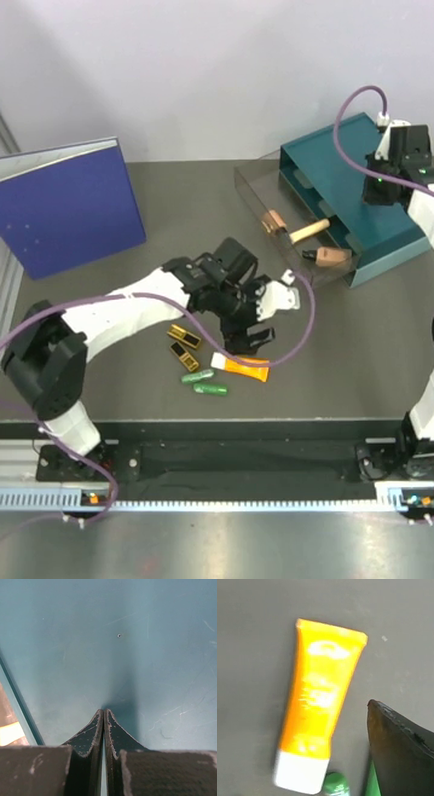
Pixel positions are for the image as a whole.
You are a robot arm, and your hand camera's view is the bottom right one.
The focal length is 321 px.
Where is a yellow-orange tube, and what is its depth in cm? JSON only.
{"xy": [317, 699], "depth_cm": 21.0}
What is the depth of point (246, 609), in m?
0.21
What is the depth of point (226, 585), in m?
0.21
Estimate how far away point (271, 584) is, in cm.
21.0
